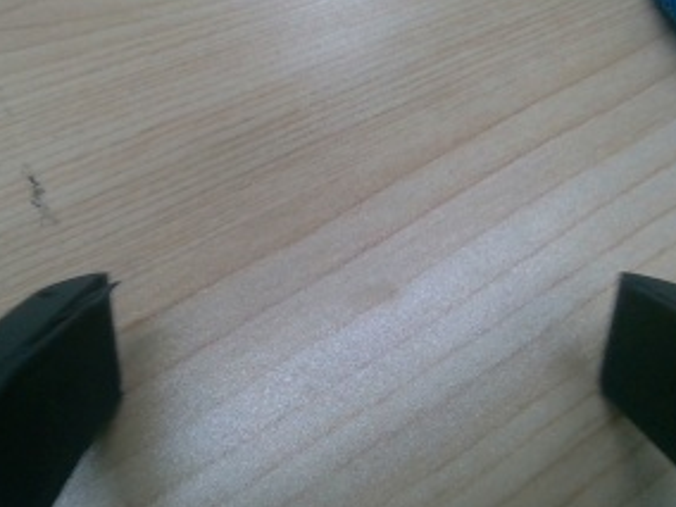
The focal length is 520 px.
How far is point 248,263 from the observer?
10.8cm

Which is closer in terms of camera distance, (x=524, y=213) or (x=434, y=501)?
(x=434, y=501)

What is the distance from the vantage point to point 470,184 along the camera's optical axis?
0.394ft

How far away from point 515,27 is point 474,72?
0.84 inches

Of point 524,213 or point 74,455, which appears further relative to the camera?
point 524,213

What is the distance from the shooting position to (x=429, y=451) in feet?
0.304

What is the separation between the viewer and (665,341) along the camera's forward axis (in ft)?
0.248

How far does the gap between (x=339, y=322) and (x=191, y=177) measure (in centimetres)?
4.8

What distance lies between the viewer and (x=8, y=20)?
138 mm

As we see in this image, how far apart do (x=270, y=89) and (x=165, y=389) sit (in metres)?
0.077

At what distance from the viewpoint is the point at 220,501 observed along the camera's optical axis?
87 mm

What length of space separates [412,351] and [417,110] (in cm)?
6.1

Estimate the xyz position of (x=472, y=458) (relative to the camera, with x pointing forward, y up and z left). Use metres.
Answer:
(0.093, -0.036, -0.024)

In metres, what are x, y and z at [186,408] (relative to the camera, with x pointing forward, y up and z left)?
(0.094, -0.029, 0.028)

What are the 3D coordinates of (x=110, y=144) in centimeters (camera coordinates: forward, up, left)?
(12.0, 2.6, 5.4)

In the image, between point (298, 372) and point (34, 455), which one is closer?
point (34, 455)

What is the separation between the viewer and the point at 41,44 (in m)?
0.135

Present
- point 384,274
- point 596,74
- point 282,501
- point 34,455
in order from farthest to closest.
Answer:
point 596,74 > point 384,274 > point 282,501 > point 34,455

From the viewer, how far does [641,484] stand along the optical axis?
0.303 feet

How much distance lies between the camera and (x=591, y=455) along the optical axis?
94 millimetres

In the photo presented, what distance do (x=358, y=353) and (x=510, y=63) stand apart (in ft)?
0.291

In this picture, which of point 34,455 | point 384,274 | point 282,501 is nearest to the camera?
point 34,455

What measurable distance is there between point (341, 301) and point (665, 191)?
7.9 centimetres
